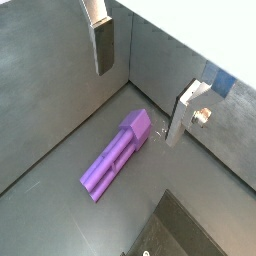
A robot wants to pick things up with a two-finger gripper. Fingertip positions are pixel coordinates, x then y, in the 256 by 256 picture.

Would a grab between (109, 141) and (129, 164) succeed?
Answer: Yes

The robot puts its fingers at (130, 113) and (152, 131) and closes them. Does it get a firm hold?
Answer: No

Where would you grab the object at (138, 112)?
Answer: [[105, 142], [128, 168]]

